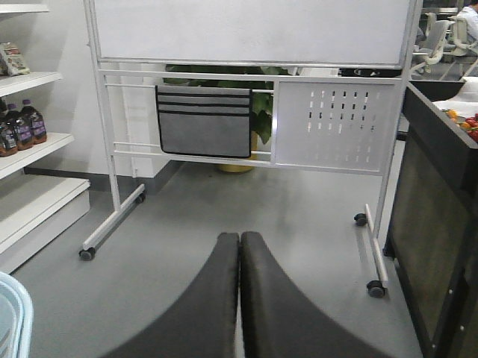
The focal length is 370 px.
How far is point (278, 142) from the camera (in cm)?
149.6
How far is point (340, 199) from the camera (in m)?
2.070
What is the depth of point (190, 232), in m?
1.793
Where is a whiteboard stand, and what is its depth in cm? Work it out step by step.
Pixel: (336, 123)
Edge pixels: (105, 144), (394, 148)
Apparent span = sqrt((394 - 105)**2 + (148 - 144)**2) = 289 px
Real span ~ 119.6 cm
Depth = focal length * real span / apparent span = 370 * 119.6 / 289 = 153.1 cm
